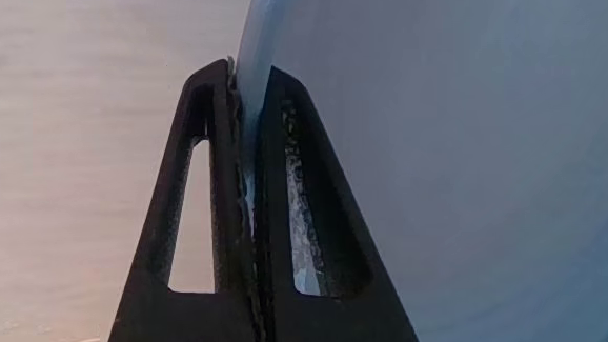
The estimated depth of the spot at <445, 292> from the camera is 0.200 metres.
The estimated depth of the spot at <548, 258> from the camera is 0.216 metres.
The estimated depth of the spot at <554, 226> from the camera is 0.216 metres.
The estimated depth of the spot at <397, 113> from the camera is 0.172 metres.
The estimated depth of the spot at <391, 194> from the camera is 0.181 metres.
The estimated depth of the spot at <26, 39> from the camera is 0.184 metres.
